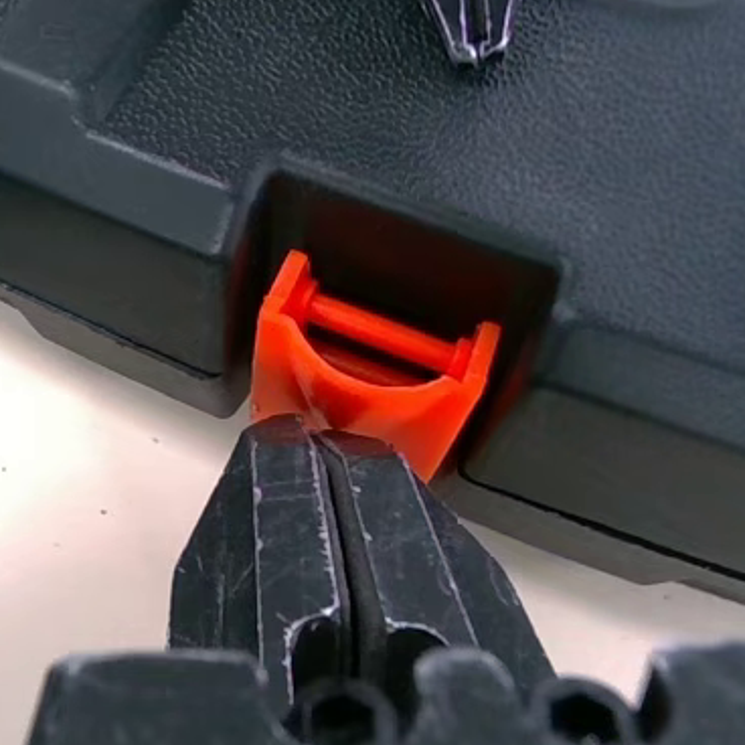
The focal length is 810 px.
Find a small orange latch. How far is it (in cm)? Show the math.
Position in the image: (337, 365)
Edges: (257, 327), (475, 408)
Span in the image = √((475 − 257)² + (408 − 327)²) = 233 px
True span ≈ 2.7 cm
Distance = focal length × true span / span in the image = 810 × 2.7 / 233 = 9.4 cm
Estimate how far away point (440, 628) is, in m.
0.061
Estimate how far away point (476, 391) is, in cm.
9.2
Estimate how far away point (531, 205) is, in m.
0.090
